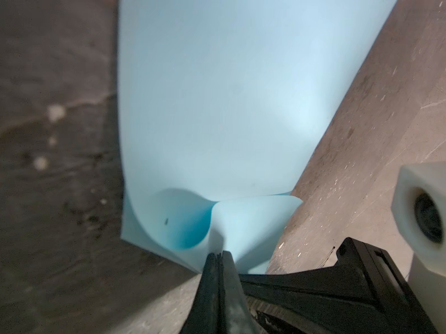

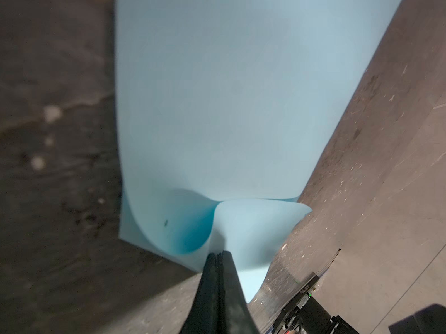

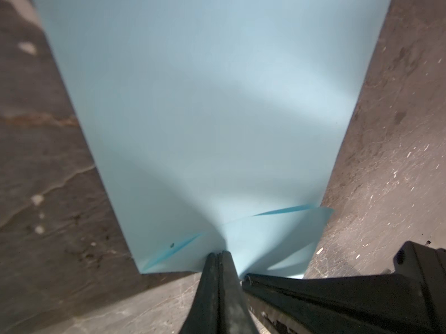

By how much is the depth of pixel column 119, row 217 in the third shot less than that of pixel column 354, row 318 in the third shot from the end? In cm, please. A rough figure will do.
3 cm
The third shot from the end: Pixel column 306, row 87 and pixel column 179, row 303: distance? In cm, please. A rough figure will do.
11 cm
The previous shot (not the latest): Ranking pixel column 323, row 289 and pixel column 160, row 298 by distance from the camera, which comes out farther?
Pixel column 323, row 289
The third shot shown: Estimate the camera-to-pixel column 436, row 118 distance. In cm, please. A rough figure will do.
16 cm
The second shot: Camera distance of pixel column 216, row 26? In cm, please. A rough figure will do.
4 cm
